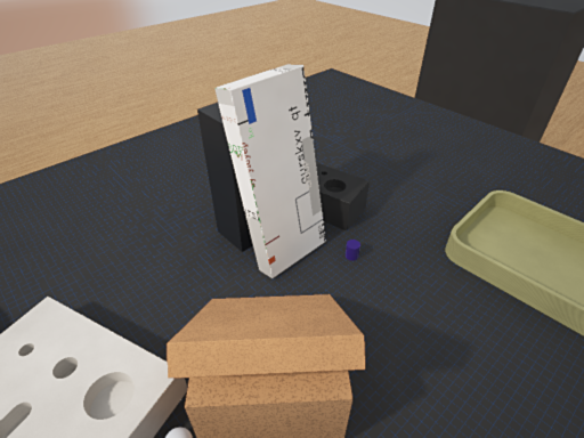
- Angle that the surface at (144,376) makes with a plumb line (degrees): 90
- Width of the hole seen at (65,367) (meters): 0.019
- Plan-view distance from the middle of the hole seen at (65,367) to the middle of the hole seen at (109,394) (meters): 0.048
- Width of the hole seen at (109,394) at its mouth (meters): 0.037
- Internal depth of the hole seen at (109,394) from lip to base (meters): 0.015
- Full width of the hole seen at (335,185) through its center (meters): 0.028
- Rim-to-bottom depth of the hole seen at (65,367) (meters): 0.019
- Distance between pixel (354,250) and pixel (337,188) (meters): 0.098
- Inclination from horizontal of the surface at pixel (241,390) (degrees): 0
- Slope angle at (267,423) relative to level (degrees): 90
